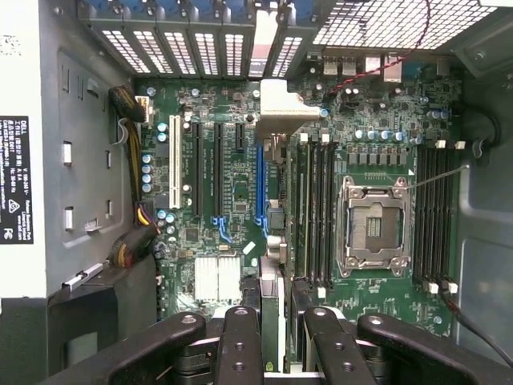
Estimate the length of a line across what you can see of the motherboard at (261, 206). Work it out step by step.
Physical size ≈ 30.4 cm
Edges: (153, 212), (455, 197)
Size in pixels = sqrt((455 - 153)^2 + (212 - 197)^2) = 302 px
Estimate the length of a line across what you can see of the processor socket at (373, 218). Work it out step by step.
Physical size ≈ 8.3 cm
Edges: (373, 186), (373, 268)
Size in pixels = 268 - 186 = 82 px
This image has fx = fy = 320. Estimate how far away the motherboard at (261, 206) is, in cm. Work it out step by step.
Depth = focal length * physical size / size in pixels = 320 * 30.4 / 302 = 32.2 cm
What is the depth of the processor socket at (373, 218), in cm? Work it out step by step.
Depth = focal length * physical size / size in pixels = 320 * 8.3 / 82 = 32.4 cm
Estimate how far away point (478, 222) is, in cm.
30.1
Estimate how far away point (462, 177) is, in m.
0.323
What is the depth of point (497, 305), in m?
0.278
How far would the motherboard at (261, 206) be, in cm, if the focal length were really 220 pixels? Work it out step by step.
Depth = focal length * physical size / size in pixels = 220 * 30.4 / 302 = 22.1 cm
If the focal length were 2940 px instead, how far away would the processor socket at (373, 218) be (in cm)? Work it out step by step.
Depth = focal length * physical size / size in pixels = 2940 * 8.3 / 82 = 297.6 cm
